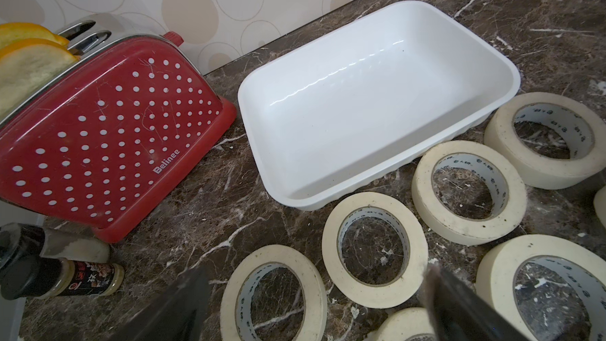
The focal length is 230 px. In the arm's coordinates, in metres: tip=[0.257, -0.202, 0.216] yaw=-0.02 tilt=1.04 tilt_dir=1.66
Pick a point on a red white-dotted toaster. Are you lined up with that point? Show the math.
Red white-dotted toaster: at (106, 137)
Spot straight below the gripper: (347, 294)
Offset right in the picture ≈ -0.276 m
Offset up in the picture ≈ 0.154 m
Picture right, in the arm's axes = (cos(yaw), sin(yaw)) = (cos(-0.02), sin(-0.02)) = (1.000, -0.020)
Picture up, in the arm's axes = (-sin(yaw), cos(yaw)) = (0.020, 1.000)
Move = offset right * picture right + offset up * picture up = -0.276 * (1.000, -0.020) + 0.154 * (0.020, 1.000) = (-0.273, 0.160) m
New position = tip + move = (0.257, -0.202) + (-0.273, 0.160) = (-0.016, -0.042) m
Distance to move = sqrt((-0.273)^2 + 0.160^2) = 0.316 m
Lined up (within 0.02 m)? 0.316 >= 0.02, so no
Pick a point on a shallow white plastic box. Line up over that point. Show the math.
Shallow white plastic box: at (377, 92)
Spot straight below the gripper: (347, 294)
Offset right in the picture ≈ 0.070 m
Offset up in the picture ≈ 0.284 m
Picture right, in the arm's axes = (cos(yaw), sin(yaw)) = (cos(-0.02), sin(-0.02)) = (1.000, -0.020)
Picture up, in the arm's axes = (-sin(yaw), cos(yaw)) = (0.020, 1.000)
Move = offset right * picture right + offset up * picture up = 0.070 * (1.000, -0.020) + 0.284 * (0.020, 1.000) = (0.076, 0.283) m
New position = tip + move = (0.257, -0.202) + (0.076, 0.283) = (0.333, 0.081) m
Distance to move = sqrt(0.076^2 + 0.283^2) = 0.293 m
Lined up before the move (within 0.02 m)? 0.293 >= 0.02, so no
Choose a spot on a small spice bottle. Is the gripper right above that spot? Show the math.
Small spice bottle: at (45, 282)
Spot straight below the gripper: (347, 294)
Offset right in the picture ≈ -0.329 m
Offset up in the picture ≈ 0.010 m
Picture right, in the arm's axes = (cos(yaw), sin(yaw)) = (cos(-0.02), sin(-0.02)) = (1.000, -0.020)
Picture up, in the arm's axes = (-sin(yaw), cos(yaw)) = (0.020, 1.000)
Move = offset right * picture right + offset up * picture up = -0.329 * (1.000, -0.020) + 0.010 * (0.020, 1.000) = (-0.329, 0.017) m
New position = tip + move = (0.257, -0.202) + (-0.329, 0.017) = (-0.072, -0.185) m
Distance to move = sqrt((-0.329)^2 + 0.017^2) = 0.329 m
Lined up (within 0.02 m)? 0.329 >= 0.02, so no
